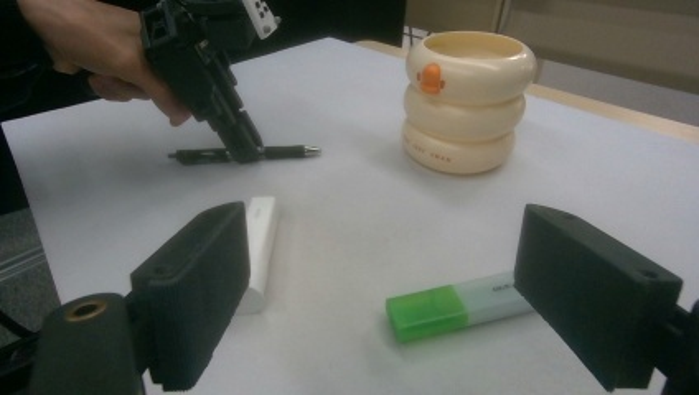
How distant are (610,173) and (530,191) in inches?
3.34

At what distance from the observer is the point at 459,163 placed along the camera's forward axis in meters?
0.30

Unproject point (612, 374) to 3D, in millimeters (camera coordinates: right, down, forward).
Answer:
(52, 35, 70)

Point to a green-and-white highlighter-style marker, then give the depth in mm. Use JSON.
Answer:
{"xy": [457, 305], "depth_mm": 196}

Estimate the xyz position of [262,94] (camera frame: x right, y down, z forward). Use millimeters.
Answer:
(-108, -132, 454)

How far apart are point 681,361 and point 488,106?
237mm

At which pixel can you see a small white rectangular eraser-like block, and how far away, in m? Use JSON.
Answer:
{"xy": [258, 247], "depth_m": 0.229}

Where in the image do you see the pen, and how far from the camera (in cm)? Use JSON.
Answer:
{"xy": [284, 152], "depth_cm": 34.0}

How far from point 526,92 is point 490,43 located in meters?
0.22

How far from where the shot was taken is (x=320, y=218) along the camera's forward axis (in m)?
0.28

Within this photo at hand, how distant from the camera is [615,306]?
0.228 ft

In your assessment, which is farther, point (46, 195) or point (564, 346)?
point (46, 195)

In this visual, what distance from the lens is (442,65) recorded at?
0.861ft

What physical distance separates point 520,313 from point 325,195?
0.17 metres

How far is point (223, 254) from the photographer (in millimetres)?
82

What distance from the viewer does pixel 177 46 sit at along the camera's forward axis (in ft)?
0.81

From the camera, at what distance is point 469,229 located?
0.27 metres

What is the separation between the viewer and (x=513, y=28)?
150.8cm

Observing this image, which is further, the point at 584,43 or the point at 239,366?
the point at 584,43

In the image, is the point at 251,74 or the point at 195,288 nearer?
the point at 195,288
